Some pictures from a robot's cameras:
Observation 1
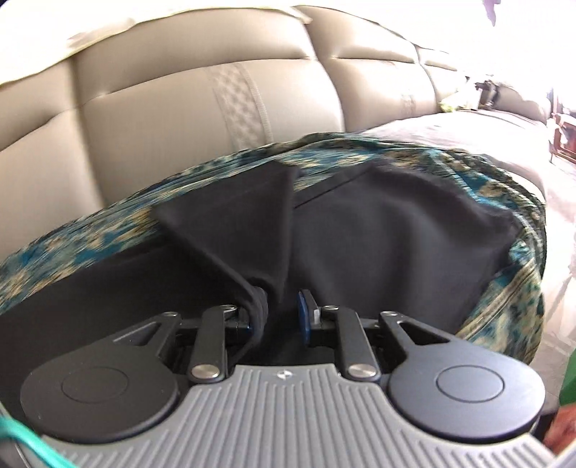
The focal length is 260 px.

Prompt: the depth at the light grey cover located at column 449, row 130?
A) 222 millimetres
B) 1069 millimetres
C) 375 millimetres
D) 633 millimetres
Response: D

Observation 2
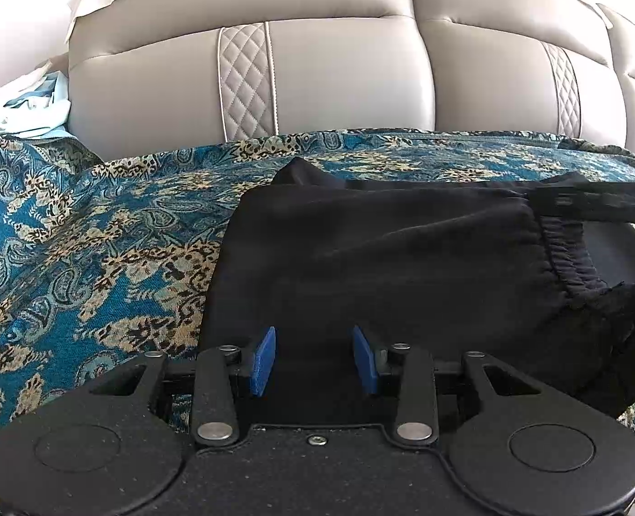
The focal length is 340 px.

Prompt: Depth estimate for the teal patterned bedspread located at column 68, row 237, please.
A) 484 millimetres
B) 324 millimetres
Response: B

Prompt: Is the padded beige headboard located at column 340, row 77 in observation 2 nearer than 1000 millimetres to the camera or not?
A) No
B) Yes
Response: B

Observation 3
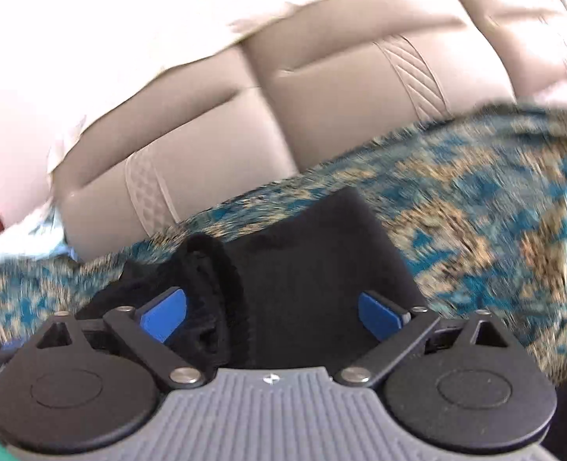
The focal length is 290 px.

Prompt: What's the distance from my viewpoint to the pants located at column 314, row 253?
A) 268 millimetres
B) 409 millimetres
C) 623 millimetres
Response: A

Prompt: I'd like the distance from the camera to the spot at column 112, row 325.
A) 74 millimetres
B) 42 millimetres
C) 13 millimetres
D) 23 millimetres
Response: A

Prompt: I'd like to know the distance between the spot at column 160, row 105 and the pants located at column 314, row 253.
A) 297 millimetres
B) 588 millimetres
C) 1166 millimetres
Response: B

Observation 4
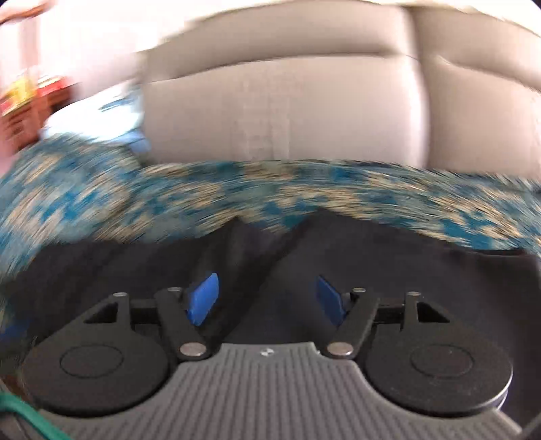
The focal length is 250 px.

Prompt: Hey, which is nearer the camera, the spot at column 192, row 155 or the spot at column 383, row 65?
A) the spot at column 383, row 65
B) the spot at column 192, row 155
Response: A

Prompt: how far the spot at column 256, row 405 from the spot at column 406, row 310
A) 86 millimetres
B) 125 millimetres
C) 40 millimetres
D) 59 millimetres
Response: D

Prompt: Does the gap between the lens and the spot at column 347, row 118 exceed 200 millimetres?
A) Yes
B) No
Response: A

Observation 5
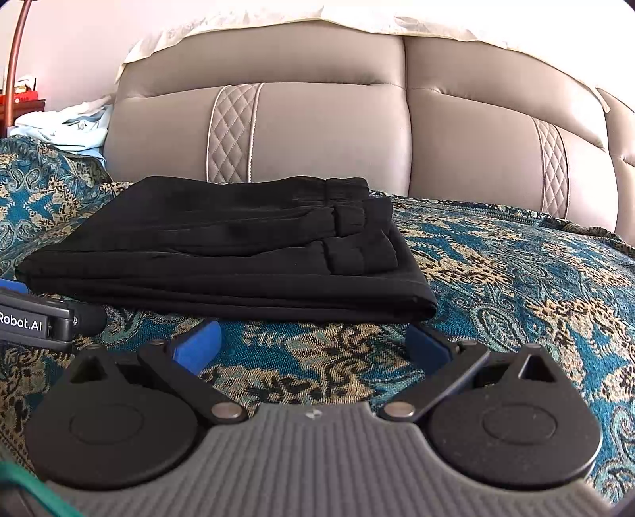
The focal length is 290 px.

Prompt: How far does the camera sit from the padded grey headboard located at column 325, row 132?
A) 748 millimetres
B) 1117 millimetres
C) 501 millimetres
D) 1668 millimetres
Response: C

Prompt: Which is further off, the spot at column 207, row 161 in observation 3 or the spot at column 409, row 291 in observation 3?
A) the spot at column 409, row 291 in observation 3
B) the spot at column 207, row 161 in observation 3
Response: B

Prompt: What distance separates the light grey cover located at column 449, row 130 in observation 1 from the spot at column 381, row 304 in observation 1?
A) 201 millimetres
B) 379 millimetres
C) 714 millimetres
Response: C

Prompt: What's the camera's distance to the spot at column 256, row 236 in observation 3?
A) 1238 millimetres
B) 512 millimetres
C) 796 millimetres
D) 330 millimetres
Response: D

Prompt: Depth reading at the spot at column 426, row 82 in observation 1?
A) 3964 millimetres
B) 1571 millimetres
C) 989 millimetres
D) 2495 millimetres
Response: C

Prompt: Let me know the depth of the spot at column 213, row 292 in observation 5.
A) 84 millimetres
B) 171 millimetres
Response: B

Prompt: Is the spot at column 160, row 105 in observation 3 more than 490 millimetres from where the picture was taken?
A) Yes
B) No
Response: A

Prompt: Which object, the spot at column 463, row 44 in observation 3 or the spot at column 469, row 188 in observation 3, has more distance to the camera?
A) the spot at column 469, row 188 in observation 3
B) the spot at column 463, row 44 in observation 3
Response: B

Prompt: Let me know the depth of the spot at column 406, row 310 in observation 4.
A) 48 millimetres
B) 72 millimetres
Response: B

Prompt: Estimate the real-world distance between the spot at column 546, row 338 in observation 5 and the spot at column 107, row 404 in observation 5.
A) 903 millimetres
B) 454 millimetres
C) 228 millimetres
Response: C

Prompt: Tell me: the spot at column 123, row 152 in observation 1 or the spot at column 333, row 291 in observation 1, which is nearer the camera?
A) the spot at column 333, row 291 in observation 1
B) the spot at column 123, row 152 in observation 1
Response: A

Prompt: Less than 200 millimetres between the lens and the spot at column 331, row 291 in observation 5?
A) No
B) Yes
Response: B

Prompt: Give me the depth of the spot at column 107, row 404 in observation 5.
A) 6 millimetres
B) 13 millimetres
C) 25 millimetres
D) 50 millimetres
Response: D

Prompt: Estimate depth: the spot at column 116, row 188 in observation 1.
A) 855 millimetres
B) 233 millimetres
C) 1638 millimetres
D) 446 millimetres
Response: D

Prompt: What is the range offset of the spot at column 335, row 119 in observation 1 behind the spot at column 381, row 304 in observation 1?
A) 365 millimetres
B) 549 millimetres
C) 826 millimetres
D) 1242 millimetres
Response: B

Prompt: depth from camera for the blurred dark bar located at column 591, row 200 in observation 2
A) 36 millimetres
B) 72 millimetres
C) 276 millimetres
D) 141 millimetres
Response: D

